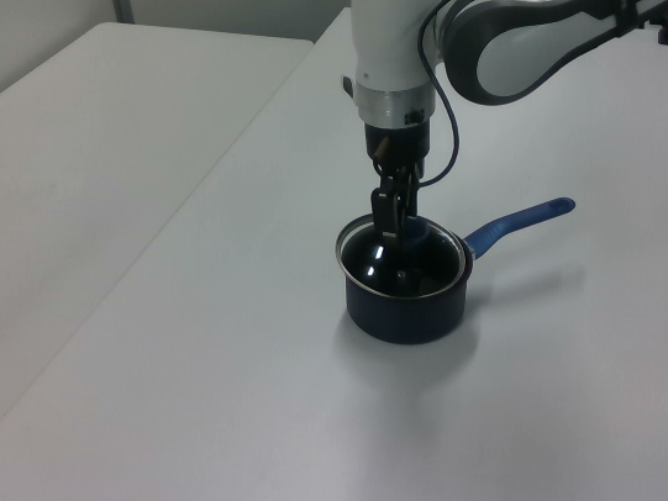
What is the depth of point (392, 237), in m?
0.907
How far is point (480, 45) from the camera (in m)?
0.681
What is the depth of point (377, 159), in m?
0.860
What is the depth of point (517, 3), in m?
0.689
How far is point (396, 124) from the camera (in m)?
0.813
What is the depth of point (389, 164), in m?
0.854
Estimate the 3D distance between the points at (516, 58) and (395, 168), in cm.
21.5
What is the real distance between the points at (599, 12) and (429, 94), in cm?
19.1
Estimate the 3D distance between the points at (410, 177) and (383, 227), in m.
0.067
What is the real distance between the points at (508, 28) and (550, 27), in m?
0.040
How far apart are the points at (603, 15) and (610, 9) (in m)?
0.008
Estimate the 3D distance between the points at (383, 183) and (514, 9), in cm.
26.1
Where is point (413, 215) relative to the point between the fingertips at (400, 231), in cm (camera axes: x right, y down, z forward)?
1.9, -2.0, 2.0
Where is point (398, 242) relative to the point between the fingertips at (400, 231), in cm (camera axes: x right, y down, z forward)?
-0.8, 1.3, -4.0
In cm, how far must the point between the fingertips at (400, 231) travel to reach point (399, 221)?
6.6
